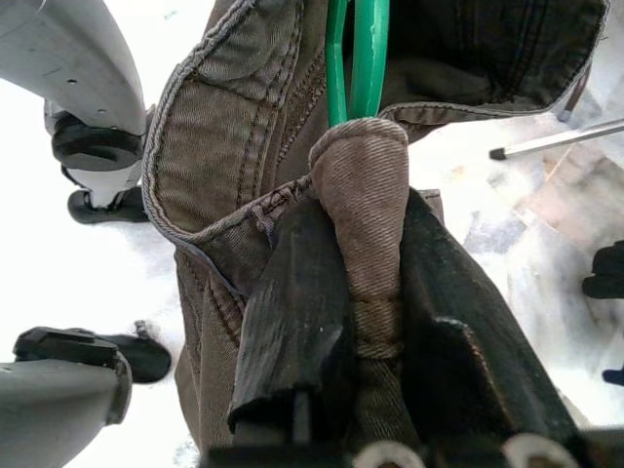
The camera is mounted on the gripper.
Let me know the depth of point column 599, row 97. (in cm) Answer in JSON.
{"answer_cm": 108.6}

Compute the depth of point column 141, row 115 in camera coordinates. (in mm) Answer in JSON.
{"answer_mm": 356}

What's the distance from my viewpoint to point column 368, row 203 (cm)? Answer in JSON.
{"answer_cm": 6.3}

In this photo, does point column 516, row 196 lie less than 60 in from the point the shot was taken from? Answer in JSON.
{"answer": true}

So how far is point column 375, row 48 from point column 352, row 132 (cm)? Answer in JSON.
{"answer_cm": 2.4}

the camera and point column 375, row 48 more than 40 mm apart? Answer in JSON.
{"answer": true}

